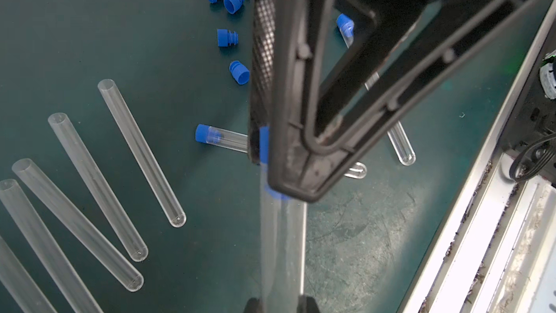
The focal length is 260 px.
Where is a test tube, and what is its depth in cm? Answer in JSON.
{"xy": [112, 95], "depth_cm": 25.5}
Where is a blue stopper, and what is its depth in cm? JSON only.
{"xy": [240, 74], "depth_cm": 25.4}
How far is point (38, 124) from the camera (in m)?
0.25
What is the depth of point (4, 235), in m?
0.22
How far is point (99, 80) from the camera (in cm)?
25.8
